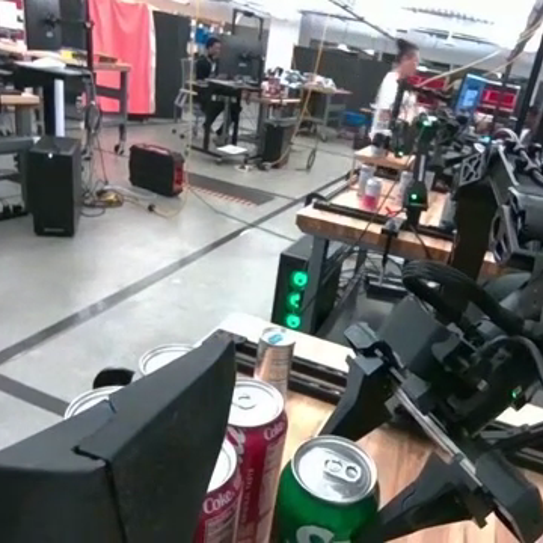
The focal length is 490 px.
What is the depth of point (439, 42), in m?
4.935
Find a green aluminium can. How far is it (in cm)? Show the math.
Location: (326, 504)
Edges: (278, 489), (377, 489)
Apparent size = 377 − 278 = 99 px
Physical size ≈ 6.2 cm
Distance from the camera = focal length × physical size ÷ apparent size = 490 × 6.2 ÷ 99 = 30.7 cm
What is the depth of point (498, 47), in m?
4.739
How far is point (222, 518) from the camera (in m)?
0.282
